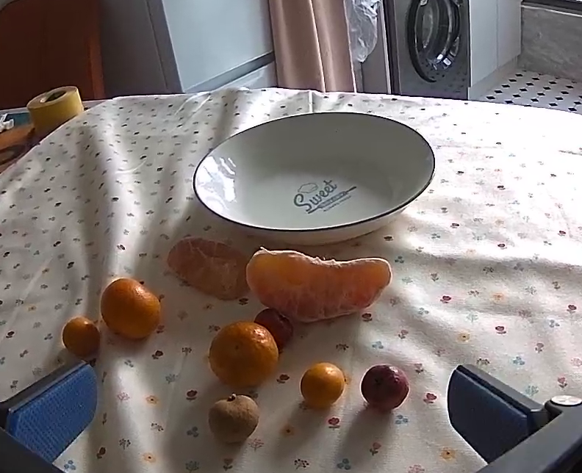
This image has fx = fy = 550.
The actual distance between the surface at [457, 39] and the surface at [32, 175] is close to 194.1 cm.
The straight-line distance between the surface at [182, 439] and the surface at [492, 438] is 22.7 cm.
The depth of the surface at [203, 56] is 126.4 cm.
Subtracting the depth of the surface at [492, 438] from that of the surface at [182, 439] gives 18.8 cm.
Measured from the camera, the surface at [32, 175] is 60.6 cm away.
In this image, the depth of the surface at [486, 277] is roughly 37.3 cm.
